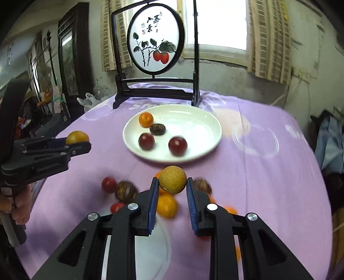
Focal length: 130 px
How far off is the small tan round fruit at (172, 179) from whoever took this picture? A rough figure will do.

~4 inches

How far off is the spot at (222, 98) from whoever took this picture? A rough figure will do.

~21 inches

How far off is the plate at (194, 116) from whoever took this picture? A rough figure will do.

~16 inches

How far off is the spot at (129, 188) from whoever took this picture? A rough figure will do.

~9 inches

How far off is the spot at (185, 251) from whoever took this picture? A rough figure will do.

~6 inches

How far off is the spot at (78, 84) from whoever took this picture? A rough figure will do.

~47 inches

